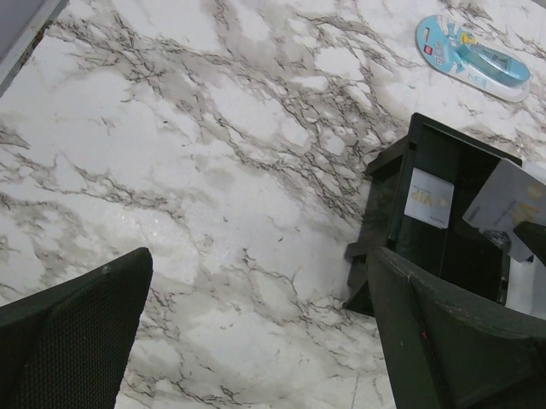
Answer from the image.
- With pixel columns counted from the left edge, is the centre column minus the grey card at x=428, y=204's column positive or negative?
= negative
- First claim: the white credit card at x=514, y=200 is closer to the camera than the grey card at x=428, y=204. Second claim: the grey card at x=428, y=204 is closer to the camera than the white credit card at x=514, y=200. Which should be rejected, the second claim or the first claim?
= the second claim
